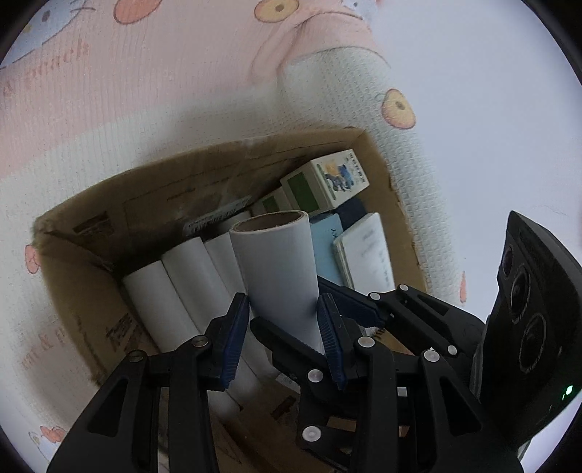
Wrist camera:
- What margin of depth does pixel (348, 191) have over pixel (359, 369), in cm? Round it. Don't use digits.
- Fifteen centimetres.
- Tell which is farther away: pixel (424, 152) or pixel (296, 66).
- Pixel (296, 66).
- Is pixel (202, 118) nearer to the camera than pixel (369, 197), or the other way round?
- Pixel (369, 197).
- I need the actual distance from pixel (369, 197) to pixel (359, 369), not the on-screen one. Measure in cm. Round it. Don't use digits.
- Twenty-two centimetres.
